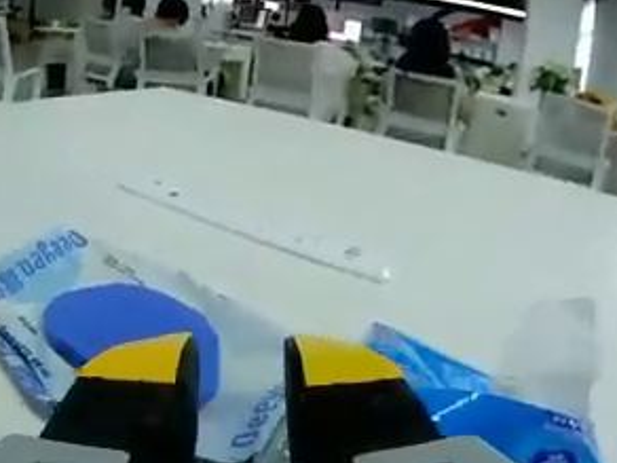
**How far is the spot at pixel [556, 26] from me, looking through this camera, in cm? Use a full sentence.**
The camera sees the spot at pixel [556, 26] at a depth of 448.1 cm.

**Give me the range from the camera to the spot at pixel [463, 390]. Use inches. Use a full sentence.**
Measured from the camera, the spot at pixel [463, 390] is 6.5 in away.

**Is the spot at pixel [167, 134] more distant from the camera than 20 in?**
yes

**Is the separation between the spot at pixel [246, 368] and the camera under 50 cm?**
yes

